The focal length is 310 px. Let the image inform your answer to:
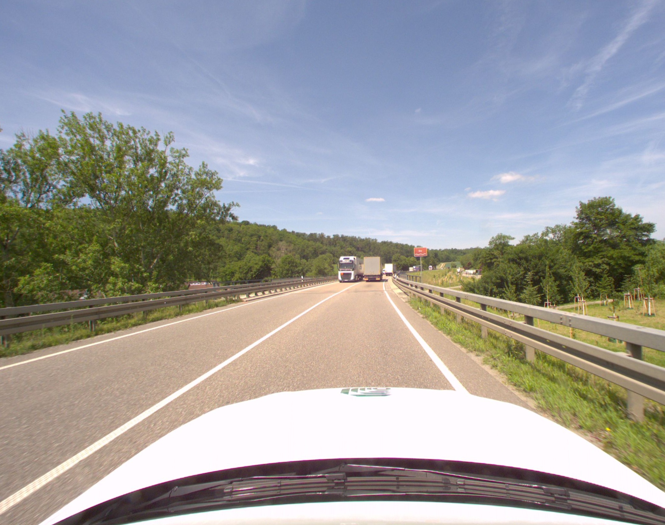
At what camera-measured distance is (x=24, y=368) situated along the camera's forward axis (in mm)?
5597

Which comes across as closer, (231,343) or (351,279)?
(231,343)

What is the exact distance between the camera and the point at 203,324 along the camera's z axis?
9.78 metres

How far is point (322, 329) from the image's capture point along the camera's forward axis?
8289mm

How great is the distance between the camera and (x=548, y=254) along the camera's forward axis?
144ft

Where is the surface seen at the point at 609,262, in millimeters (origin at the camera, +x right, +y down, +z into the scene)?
(52876, 44, 53777)

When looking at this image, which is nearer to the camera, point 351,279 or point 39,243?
point 39,243

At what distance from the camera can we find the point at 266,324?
368 inches

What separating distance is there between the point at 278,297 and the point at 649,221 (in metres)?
59.4

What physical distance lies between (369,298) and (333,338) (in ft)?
35.6

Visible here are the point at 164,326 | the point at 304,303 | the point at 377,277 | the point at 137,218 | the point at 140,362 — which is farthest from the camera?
the point at 377,277

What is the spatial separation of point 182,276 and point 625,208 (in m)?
66.9

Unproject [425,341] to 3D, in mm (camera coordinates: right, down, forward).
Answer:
(2037, 1693, 6443)

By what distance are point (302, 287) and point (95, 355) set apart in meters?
25.1

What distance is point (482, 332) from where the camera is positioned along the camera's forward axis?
676 cm

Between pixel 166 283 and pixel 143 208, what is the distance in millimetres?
7954

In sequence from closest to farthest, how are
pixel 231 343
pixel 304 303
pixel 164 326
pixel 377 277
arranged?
pixel 231 343 → pixel 164 326 → pixel 304 303 → pixel 377 277

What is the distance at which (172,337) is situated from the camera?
801 centimetres

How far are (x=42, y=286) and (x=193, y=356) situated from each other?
2679cm

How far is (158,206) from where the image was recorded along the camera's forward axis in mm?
34457

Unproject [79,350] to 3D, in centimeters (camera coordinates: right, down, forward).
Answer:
(-509, 178, 674)

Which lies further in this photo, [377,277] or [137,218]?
[377,277]

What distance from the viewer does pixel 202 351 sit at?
20.5ft
